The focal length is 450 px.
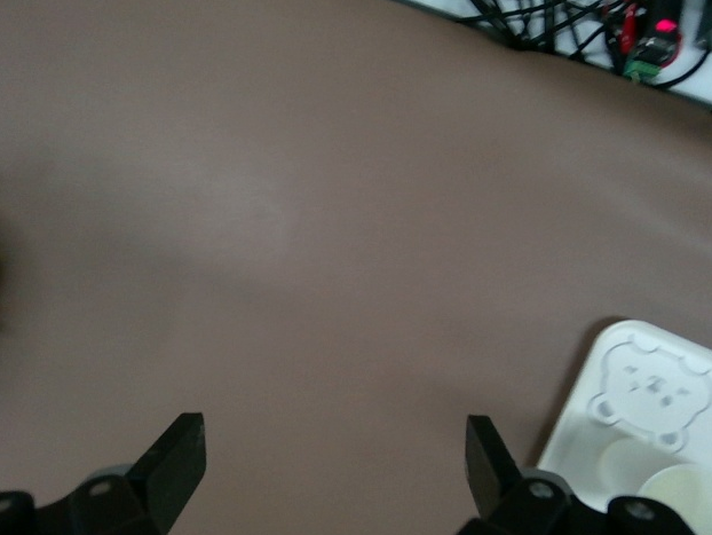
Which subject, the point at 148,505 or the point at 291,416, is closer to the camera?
the point at 148,505

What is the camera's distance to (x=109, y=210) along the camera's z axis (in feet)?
1.506

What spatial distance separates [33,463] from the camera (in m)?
0.464

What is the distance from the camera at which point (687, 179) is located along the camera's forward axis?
40.4cm

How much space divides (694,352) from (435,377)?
23.6 centimetres

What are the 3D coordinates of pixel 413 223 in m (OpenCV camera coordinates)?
(0.056, -0.042, 0.428)

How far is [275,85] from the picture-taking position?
444mm

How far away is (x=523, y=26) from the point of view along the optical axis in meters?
0.419

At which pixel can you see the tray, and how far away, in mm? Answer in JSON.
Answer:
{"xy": [634, 386], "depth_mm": 402}

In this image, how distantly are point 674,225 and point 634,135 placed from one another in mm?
91

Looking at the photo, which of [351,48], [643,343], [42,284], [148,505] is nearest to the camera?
[148,505]

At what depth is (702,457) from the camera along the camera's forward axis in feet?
1.301

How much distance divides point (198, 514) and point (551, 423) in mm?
360

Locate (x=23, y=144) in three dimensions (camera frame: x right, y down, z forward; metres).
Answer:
(-0.350, -0.129, 0.469)

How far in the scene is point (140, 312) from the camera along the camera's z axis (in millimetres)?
454

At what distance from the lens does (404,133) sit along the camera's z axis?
431 millimetres

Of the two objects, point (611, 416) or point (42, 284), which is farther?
point (42, 284)

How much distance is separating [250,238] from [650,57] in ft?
1.327
